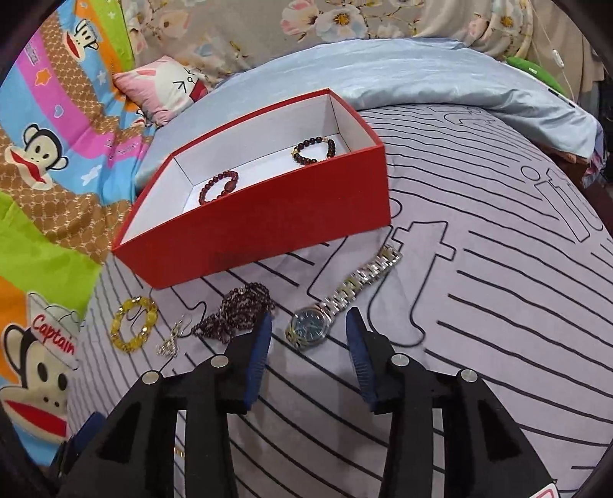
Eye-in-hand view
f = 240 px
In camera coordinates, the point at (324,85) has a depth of 34.6 cm.
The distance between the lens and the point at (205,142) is 26.2 cm.
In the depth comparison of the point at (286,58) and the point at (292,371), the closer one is the point at (292,371).
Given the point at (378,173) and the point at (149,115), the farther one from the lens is the point at (149,115).
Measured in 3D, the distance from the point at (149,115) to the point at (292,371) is 97.8 cm.
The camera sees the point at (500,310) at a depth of 10.6 cm.
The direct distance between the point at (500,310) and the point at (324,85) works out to 42.7 cm.
